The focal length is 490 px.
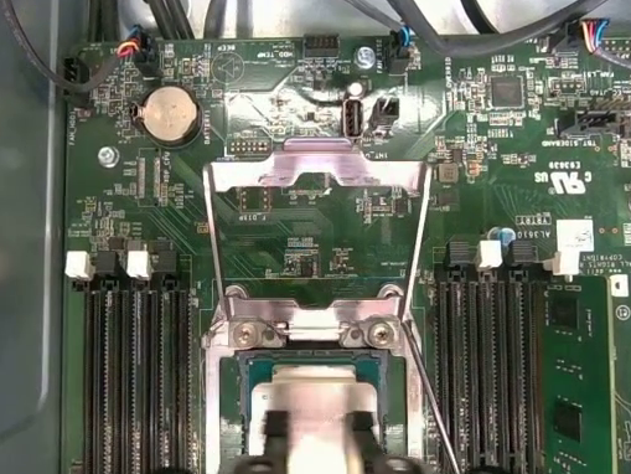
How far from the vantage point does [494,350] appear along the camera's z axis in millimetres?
173

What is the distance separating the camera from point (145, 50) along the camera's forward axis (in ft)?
0.543

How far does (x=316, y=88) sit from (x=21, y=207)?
0.109 m

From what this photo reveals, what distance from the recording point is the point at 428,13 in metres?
0.199

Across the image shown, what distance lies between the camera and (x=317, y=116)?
180 millimetres

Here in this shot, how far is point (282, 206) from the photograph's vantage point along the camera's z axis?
0.583 feet

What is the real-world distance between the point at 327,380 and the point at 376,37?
124 millimetres

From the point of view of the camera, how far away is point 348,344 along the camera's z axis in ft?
0.555

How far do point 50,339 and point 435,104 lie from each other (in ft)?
0.528

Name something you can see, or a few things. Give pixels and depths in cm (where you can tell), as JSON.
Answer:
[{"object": "thin locking lever", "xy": [434, 405], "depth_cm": 16.5}, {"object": "motherboard", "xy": [306, 99], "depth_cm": 18.1}, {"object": "cpu cover", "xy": [319, 171]}]

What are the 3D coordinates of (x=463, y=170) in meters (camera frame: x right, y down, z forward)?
(0.053, -0.024, 0.180)

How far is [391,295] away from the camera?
173 mm

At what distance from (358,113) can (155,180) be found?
0.076 metres

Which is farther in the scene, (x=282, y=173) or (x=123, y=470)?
(x=123, y=470)

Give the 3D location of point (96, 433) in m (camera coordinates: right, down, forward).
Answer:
(-0.077, 0.069, 0.168)

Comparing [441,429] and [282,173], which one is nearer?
[282,173]

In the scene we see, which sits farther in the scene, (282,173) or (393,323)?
(393,323)

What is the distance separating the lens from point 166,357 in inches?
6.71
